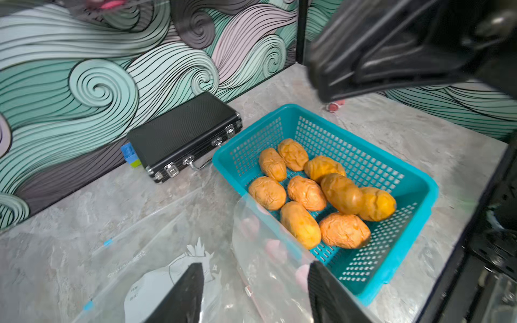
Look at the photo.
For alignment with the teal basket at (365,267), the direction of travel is right.
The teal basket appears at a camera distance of 27.3 centimetres.
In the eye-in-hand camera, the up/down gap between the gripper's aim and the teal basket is 16.5 centimetres down.
